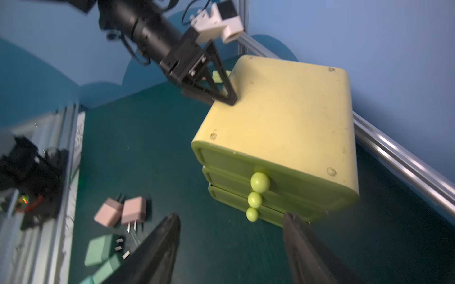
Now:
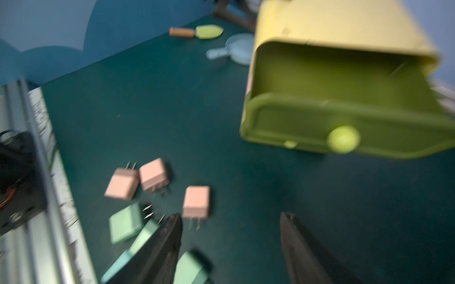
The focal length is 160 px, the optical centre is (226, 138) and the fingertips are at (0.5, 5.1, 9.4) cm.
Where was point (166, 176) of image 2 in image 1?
[140, 215]
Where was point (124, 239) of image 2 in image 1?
[93, 264]
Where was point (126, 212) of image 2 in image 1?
[102, 240]
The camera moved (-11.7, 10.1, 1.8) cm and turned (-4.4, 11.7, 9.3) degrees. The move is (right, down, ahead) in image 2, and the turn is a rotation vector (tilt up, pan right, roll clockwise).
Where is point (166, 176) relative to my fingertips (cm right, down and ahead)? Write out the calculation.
Match in image 1: (140, 215)
Lens distortion: small
Without the rotation = (140, 215) rotated by (4.4, -11.7, -9.3) degrees = (112, 226)
Parallax in x = 112 - 166 = -54 px
Pixels from centre = 112 - 226 = -114 px
Depth = (focal length * move right - pixels from centre * move ahead) / parallax = (160 * (-11.7) - (-114) * 1.8) / (-54) = (-1872 - (-205.2)) / (-54) = -1666.8 / (-54) = 30.9 cm
Right of the camera ≈ -11.7 cm
Down from the camera ≈ 6.9 cm
Offset = (right, down, depth) - fingertips = (-11.7, 6.9, 30.9) - (0.5, 5.1, 9.4) = (-12.2, 1.8, 21.5) cm
Between the fingers? no
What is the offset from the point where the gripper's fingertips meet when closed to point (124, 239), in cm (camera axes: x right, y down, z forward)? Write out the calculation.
Match in image 1: (93, 264)
Lens distortion: small
Without the rotation = (93, 264) rotated by (4.4, -11.7, -9.3) degrees = (65, 292)
Parallax in x = 65 - 124 = -59 px
Pixels from centre = 65 - 226 = -161 px
Depth = (focal length * move right - pixels from centre * move ahead) / parallax = (160 * (-11.7) - (-161) * 1.8) / (-59) = (-1872 - (-289.8)) / (-59) = -1582.2 / (-59) = 26.8 cm
Right of the camera ≈ -17.2 cm
Down from the camera ≈ 16.0 cm
Offset = (right, down, depth) - fingertips = (-17.2, 16.0, 26.8) - (0.5, 5.1, 9.4) = (-17.7, 10.9, 17.4) cm
Between the fingers? no
